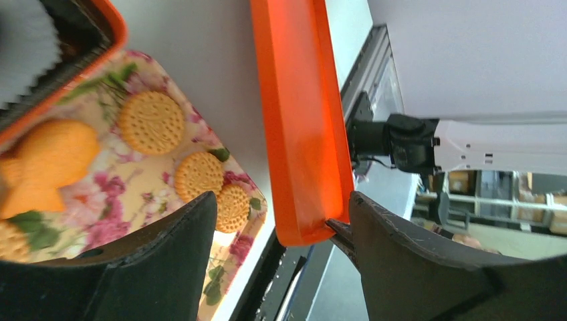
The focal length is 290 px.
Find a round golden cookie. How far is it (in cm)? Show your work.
Pixel: (150, 118)
Edges: (120, 113), (183, 132)
Size in pixels = √((183 - 120)² + (132 - 113)²) = 66 px
Actual size ≈ 4.7 cm
Distance = focal length × actual size / size in pixels = 290 × 4.7 / 66 = 20.7 cm
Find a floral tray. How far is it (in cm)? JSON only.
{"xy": [123, 197], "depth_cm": 20.7}
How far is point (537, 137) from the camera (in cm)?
35.0
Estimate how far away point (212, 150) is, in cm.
26.6
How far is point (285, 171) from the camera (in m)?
0.192
